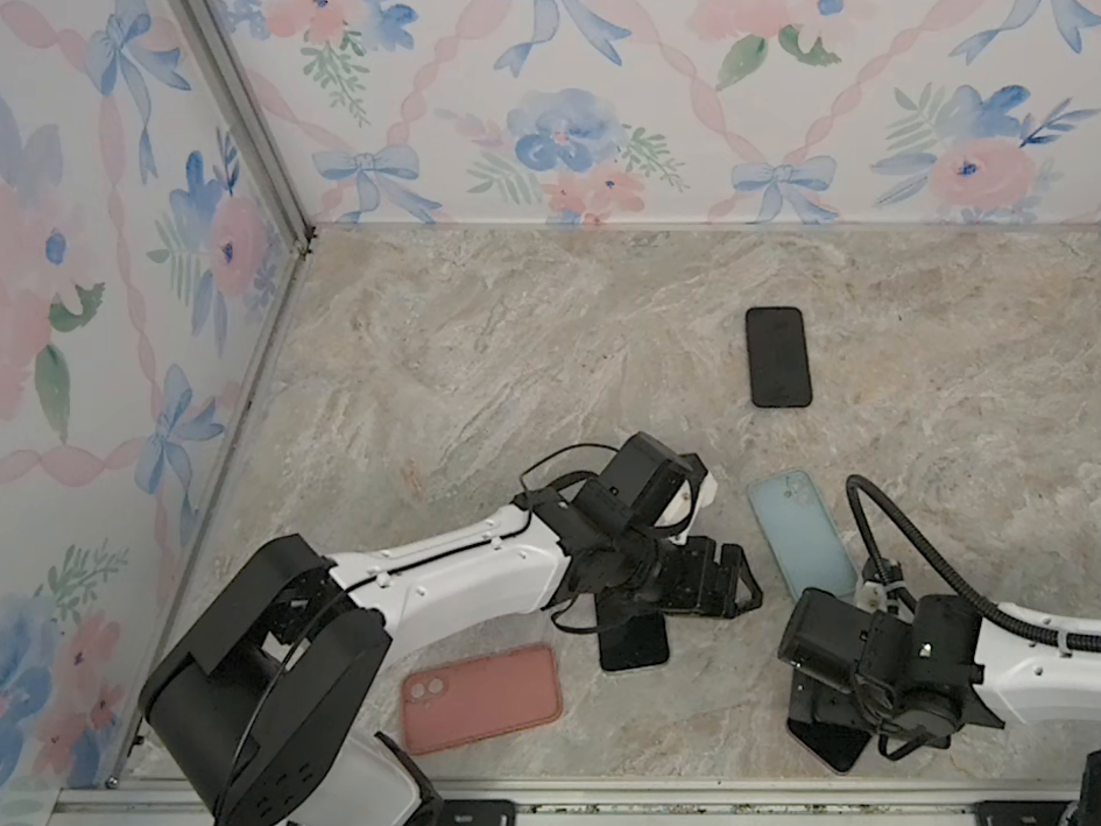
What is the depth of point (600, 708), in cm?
83.6
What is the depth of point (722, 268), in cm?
119.1
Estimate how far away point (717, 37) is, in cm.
104.4
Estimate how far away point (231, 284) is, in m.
1.105
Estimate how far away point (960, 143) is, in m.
1.162
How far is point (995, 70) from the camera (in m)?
1.069
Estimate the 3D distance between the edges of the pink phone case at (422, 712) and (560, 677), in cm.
13.4
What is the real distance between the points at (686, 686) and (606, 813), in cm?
13.1
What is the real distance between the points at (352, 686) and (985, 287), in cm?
97.6
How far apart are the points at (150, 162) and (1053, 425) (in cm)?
106.0
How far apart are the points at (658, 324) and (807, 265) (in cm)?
23.2
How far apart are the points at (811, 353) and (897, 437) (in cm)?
15.1
